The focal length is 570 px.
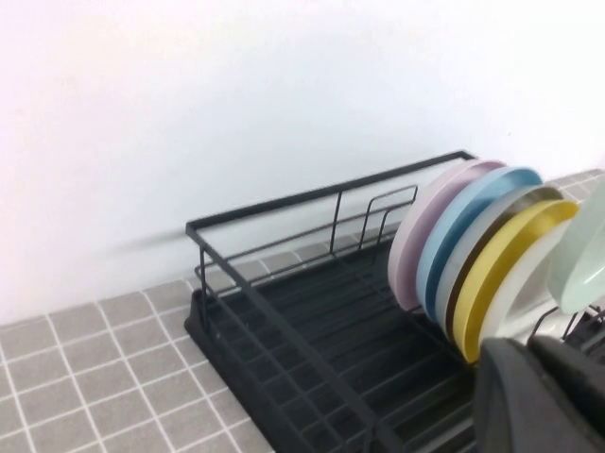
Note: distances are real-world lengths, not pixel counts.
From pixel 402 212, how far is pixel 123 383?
0.44 metres

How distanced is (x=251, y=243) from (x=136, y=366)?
200 millimetres

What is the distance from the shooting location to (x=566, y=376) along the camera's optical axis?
0.306 feet

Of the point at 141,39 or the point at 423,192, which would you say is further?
the point at 423,192

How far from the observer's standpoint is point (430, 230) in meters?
0.57

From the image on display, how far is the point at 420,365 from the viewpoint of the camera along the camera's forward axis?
581 mm

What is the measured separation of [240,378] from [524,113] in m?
0.56

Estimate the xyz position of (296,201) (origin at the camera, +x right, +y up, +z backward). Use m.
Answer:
(-0.003, 0.034, -0.600)

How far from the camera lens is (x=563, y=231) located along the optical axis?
1.611 feet

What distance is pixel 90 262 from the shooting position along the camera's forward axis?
57.3 cm

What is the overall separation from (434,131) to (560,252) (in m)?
0.30

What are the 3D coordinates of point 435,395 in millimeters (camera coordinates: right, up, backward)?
(131, -156, -552)

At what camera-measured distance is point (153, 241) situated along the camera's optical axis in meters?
0.60

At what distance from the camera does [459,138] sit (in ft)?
2.52

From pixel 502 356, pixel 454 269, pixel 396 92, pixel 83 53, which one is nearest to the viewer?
pixel 502 356

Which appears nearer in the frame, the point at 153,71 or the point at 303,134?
the point at 153,71

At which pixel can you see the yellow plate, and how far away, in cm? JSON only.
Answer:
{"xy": [502, 273], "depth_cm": 50.3}

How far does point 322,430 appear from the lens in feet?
1.66
